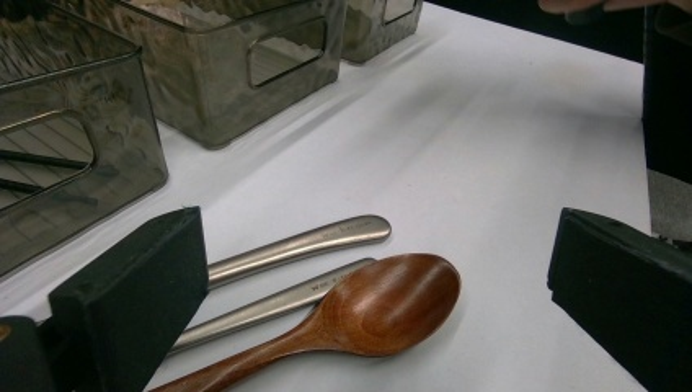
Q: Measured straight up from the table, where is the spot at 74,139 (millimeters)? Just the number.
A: 0
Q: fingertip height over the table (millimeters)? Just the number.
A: 69
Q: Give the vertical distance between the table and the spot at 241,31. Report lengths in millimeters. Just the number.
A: 71
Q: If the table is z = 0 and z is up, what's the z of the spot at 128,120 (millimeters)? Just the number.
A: 47
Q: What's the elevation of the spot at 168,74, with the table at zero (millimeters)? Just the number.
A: 44
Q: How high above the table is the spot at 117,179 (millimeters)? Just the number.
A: 20
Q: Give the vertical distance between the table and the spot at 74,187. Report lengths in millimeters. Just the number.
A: 27
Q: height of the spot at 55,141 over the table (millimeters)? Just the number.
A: 0
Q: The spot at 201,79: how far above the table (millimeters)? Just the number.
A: 49
